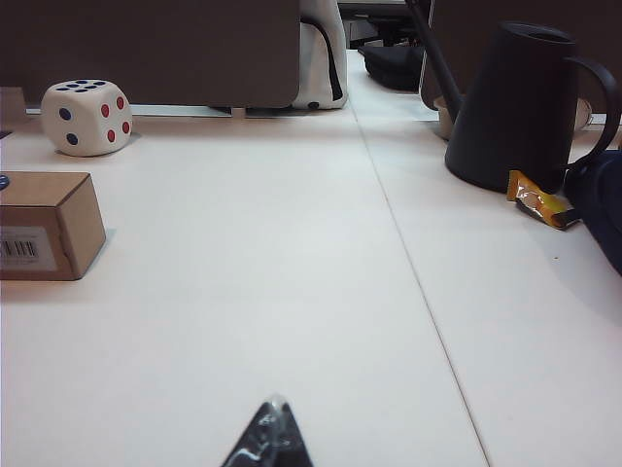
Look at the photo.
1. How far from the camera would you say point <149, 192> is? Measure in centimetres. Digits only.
50
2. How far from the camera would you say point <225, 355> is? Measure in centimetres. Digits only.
29
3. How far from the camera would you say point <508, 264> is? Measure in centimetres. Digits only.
40
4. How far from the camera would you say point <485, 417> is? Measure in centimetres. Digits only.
26
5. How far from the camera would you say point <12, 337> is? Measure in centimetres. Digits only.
30
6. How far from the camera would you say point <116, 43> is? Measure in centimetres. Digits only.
66
